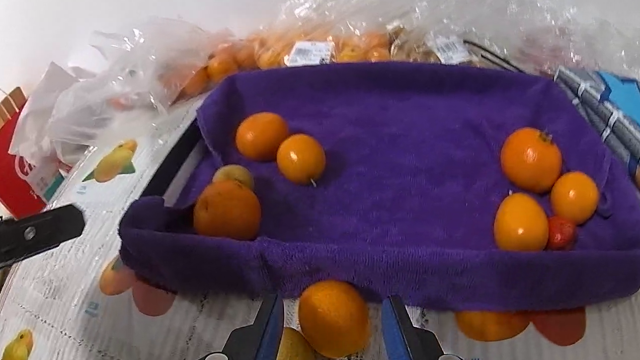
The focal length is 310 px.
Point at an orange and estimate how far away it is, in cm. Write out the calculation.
Position in the image: (334, 319)
Edge pixels: (298, 323), (369, 315)
Size in pixels = √((369 - 298)² + (323 - 315)²) = 71 px
Physical size ≈ 3.1 cm
Depth = focal length · physical size / size in pixels = 310 · 3.1 / 71 = 13.5 cm
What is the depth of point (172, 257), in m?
0.150
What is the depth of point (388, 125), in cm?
24.0
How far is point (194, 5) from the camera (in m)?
0.355
